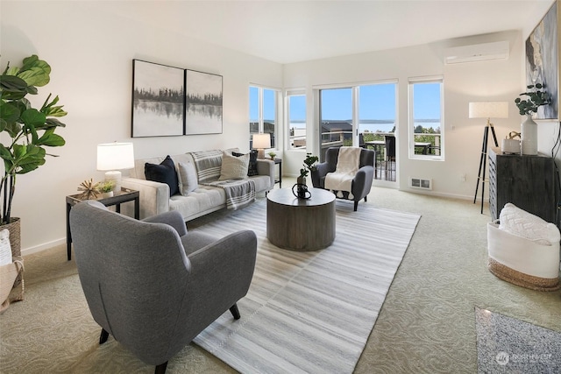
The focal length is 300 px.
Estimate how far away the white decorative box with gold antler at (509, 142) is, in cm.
342.6
